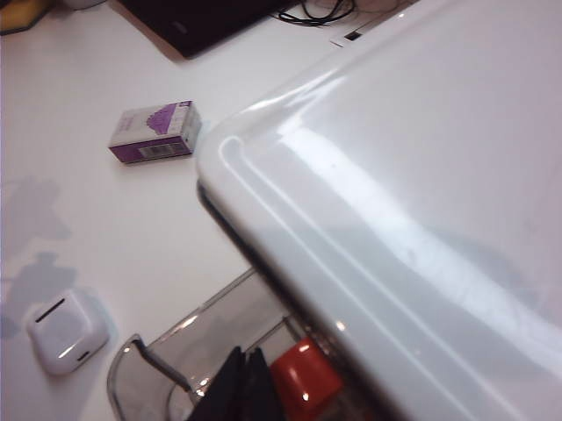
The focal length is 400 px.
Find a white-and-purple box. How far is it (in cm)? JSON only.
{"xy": [164, 131], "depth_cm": 36.6}
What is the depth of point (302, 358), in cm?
9.5
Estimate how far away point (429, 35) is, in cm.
13.1
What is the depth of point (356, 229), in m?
0.089
